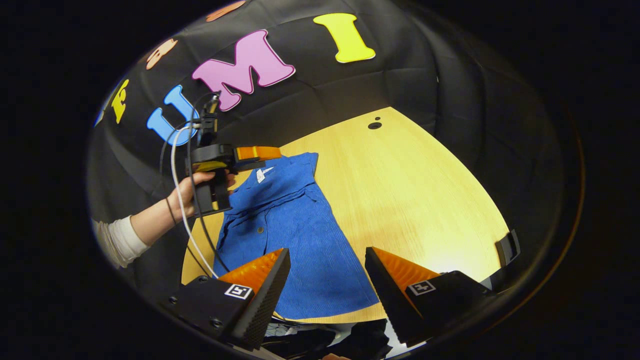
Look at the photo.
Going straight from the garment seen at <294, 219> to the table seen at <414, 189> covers 298 millimetres.
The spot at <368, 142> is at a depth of 506 millimetres.
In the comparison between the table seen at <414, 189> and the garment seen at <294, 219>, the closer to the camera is the table.
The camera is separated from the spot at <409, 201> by 300 millimetres.
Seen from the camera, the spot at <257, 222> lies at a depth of 435 millimetres.
